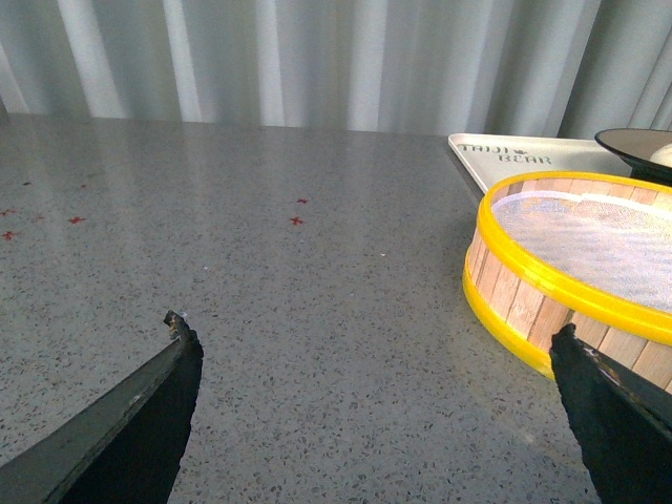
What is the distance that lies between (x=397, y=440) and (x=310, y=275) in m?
0.15

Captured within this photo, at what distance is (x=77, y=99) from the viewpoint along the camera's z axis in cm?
70.4

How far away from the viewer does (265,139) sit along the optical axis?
0.65 m

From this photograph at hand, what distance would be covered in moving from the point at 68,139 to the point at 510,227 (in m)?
0.62

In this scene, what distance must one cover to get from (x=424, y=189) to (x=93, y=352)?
0.38 meters

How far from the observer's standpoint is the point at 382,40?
2.017ft

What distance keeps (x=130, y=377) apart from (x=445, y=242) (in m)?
0.34

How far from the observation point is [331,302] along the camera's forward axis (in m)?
0.30

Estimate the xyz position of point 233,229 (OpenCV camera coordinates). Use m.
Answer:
(-0.095, -0.027, 0.391)

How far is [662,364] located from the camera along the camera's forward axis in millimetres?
211

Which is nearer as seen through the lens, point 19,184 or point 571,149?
point 19,184

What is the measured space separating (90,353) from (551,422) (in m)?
0.27

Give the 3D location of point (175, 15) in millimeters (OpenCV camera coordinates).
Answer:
(-228, -347, 594)

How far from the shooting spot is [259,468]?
0.19 m

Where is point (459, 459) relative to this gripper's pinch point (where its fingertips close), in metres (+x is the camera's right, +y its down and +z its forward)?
(0.052, 0.077, 0.101)

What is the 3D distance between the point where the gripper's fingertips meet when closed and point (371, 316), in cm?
19.1

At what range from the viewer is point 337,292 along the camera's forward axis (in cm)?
31.3

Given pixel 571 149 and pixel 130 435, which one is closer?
pixel 130 435

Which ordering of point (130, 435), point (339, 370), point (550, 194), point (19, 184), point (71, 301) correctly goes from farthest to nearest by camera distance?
point (19, 184) > point (550, 194) > point (71, 301) > point (339, 370) > point (130, 435)

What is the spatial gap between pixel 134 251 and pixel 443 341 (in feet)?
0.85

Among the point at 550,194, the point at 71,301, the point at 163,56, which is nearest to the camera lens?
the point at 71,301

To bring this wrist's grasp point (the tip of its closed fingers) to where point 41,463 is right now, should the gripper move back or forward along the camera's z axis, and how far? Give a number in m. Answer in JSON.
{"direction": "back", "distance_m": 0.041}

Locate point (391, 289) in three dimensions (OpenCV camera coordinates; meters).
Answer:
(0.043, 0.024, 0.320)

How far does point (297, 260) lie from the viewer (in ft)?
1.15

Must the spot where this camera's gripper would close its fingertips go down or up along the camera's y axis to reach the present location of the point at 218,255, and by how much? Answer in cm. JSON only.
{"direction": "up", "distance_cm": 2.3}

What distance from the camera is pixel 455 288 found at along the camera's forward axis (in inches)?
12.80

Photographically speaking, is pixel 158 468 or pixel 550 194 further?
pixel 550 194
